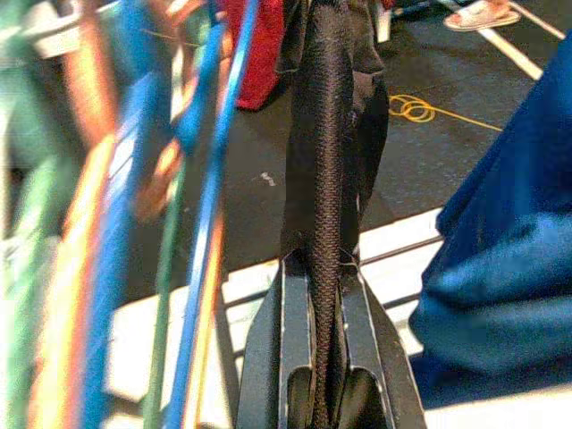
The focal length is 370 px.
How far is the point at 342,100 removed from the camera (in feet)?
0.352

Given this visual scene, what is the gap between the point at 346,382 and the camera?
0.224ft

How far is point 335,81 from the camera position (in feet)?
0.360

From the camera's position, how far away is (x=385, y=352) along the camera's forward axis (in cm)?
6.7

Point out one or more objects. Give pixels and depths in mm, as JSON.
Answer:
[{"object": "black garment", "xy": [326, 134], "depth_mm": 101}]

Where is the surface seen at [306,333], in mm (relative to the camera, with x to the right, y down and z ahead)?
(3, 23, 70)

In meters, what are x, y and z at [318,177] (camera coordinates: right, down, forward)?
(0.008, -0.010, 0.097)

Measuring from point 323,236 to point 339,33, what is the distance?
2.60 inches

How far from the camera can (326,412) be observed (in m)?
0.076

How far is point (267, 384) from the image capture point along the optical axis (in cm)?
6.6

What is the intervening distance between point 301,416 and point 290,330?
15 millimetres

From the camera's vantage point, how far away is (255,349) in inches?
2.71

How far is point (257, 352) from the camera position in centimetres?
6.9
